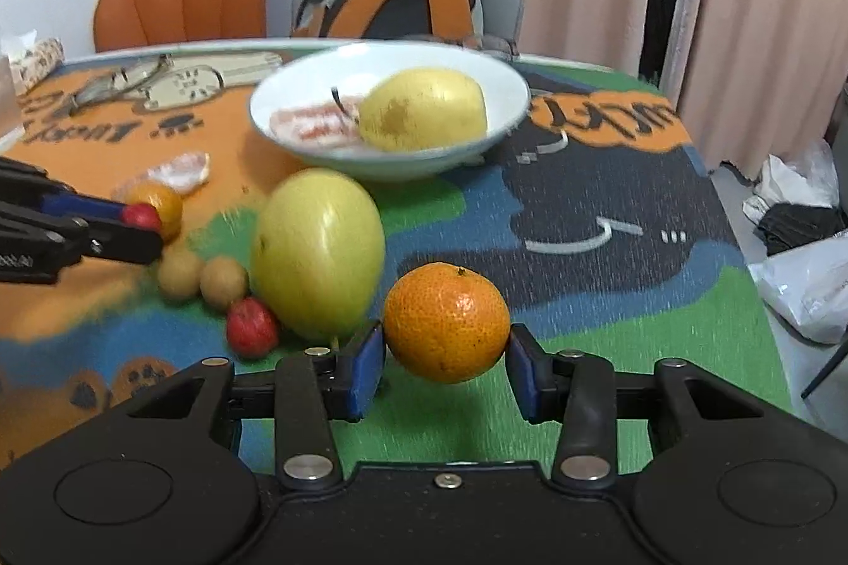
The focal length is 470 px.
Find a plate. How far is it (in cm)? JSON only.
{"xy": [355, 67], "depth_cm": 39.8}
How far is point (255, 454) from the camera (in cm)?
15.4
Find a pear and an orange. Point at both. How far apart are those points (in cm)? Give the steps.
Pear: at (425, 107), depth ≈ 27.2 cm
Orange: at (446, 321), depth ≈ 12.6 cm
Offset in the image plane ≈ 9.3 cm
Depth offset = 27.2 - 12.6 = 14.6 cm
Total distance = √(offset in the image plane² + depth offset²) = √(9.3² + 14.6²) = 17.3 cm
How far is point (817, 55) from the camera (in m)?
1.282
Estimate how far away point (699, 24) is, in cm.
134.0
